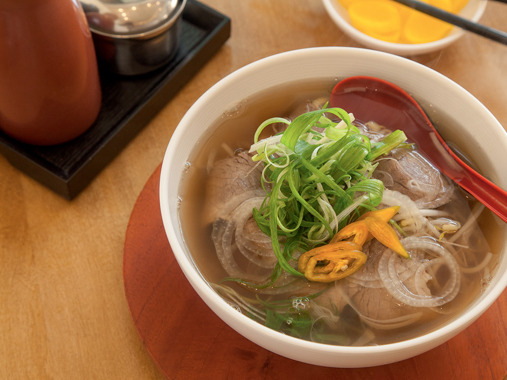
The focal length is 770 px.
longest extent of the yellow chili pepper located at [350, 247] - 2.3 inches.
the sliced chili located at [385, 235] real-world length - 1.2 inches.
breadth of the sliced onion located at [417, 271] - 1.7 inches.
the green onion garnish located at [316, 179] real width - 3.2 inches.
